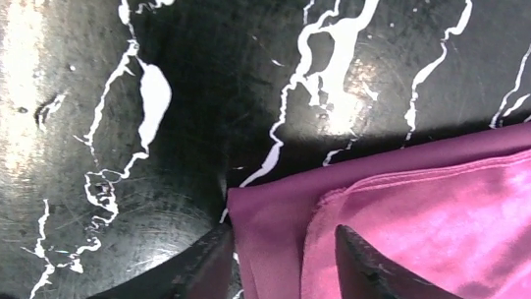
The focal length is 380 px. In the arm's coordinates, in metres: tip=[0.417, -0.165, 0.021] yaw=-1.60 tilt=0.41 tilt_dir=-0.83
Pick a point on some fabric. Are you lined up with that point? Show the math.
Fabric: at (272, 214)
Where the gripper would land: (280, 227)
Offset right in the image ≈ -0.003 m
Offset up in the image ≈ 0.007 m
Image right, in the arm's axes = (cos(yaw), sin(yaw)) = (cos(-1.60), sin(-1.60)) = (-0.029, -1.000)
Image up, in the arm's axes = (-sin(yaw), cos(yaw)) = (1.000, -0.029)
Move = offset right × image right + offset up × image up = -0.003 × (-0.029, -1.000) + 0.007 × (1.000, -0.029) = (0.007, 0.003) m
Goal = tip + move = (0.417, -0.165) + (0.007, 0.003) = (0.424, -0.162) m
Distance to move = √(0.007² + 0.003²) = 0.008 m
Lined up (within 0.02 m)? 0.008 < 0.02, so yes
